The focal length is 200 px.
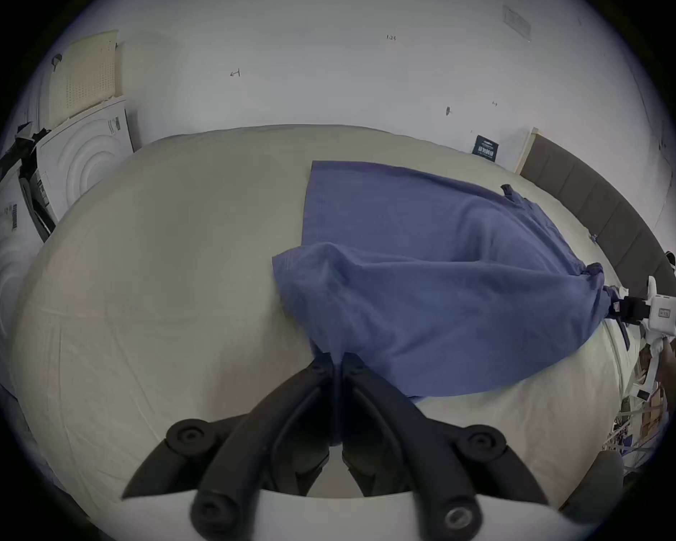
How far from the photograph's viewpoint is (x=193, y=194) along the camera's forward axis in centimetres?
26.1

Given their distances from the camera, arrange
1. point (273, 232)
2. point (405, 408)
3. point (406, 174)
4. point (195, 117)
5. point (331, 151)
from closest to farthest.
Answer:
point (405, 408) < point (273, 232) < point (406, 174) < point (331, 151) < point (195, 117)

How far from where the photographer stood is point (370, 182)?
0.948ft

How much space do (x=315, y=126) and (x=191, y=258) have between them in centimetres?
77.3

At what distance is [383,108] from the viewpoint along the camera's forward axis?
0.701m

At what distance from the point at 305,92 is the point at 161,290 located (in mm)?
911

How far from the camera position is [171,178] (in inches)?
12.06

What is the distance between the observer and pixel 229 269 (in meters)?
0.173

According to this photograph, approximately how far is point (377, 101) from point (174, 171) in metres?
0.820

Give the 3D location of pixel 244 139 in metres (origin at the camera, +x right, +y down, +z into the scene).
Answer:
(-0.287, -0.400, 0.502)

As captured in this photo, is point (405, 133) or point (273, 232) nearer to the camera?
point (273, 232)

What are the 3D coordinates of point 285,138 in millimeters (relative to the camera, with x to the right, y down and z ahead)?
(-155, -391, 512)

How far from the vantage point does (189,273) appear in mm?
165

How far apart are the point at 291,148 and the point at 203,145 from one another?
1.106 ft

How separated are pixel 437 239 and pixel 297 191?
20.1cm

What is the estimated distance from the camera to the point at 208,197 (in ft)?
0.833

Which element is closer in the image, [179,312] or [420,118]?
[179,312]

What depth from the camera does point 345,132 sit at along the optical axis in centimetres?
64.0

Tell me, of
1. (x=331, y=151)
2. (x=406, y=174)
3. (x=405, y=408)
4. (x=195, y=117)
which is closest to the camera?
(x=405, y=408)

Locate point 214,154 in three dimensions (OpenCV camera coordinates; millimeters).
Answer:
(-312, -292, 401)

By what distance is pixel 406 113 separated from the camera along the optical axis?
715 mm

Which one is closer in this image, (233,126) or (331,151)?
(331,151)

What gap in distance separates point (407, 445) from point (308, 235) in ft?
0.657
